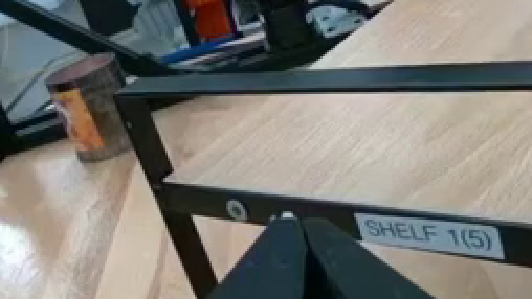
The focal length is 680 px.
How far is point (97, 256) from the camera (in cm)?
52.3
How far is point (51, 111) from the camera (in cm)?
87.0
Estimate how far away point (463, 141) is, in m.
0.190
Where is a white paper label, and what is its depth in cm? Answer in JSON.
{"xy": [430, 237], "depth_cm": 16.3}
